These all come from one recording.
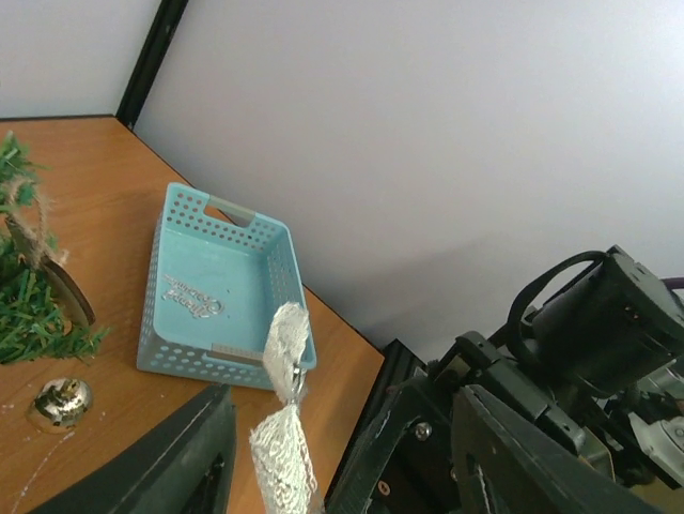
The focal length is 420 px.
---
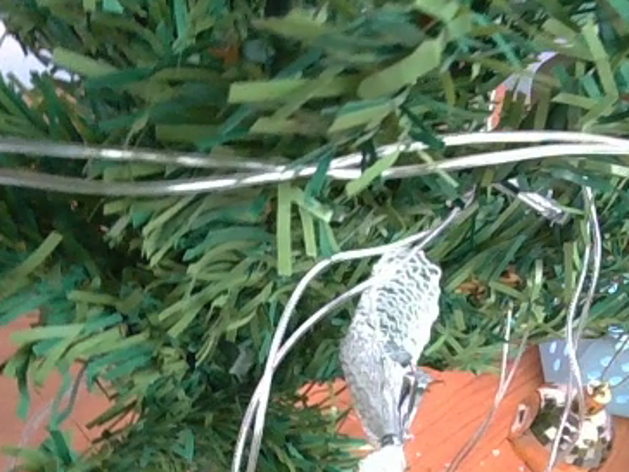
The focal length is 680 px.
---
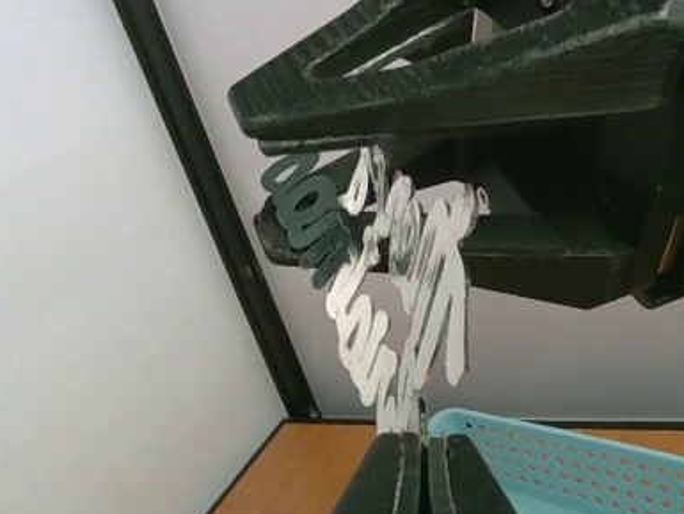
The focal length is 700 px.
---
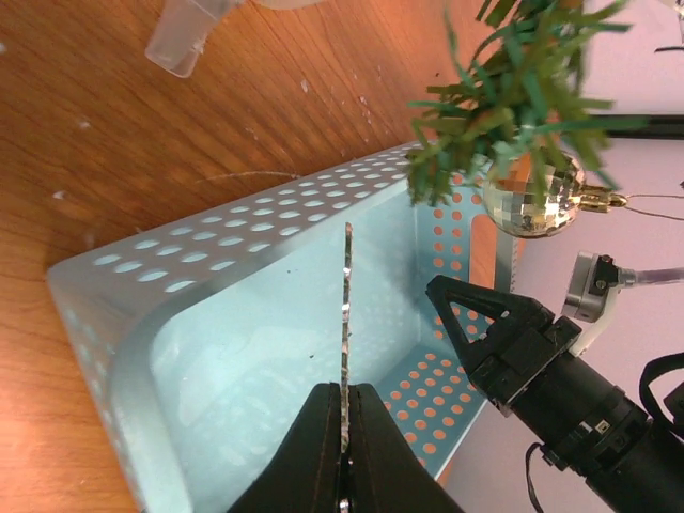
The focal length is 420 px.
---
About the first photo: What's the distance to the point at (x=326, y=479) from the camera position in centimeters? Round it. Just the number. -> 52
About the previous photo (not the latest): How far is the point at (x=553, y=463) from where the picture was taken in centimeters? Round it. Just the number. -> 58
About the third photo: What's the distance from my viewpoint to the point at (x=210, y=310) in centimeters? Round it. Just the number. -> 85
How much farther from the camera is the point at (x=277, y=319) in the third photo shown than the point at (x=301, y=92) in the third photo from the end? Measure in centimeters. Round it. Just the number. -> 84
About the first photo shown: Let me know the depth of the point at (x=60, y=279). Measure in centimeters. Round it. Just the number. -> 21
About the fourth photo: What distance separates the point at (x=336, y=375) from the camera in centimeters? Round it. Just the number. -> 31
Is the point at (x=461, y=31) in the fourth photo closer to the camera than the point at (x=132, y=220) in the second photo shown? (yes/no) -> no
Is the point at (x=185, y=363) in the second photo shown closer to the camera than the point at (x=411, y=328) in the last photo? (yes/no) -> yes
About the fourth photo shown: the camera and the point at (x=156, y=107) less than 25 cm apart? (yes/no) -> yes
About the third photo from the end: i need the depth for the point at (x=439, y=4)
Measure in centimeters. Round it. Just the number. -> 6
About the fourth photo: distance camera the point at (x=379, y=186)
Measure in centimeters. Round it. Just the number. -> 19
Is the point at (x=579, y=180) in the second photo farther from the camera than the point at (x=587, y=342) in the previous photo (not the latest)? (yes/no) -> no
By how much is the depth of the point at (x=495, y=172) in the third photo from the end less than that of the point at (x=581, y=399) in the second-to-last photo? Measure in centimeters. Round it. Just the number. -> 63
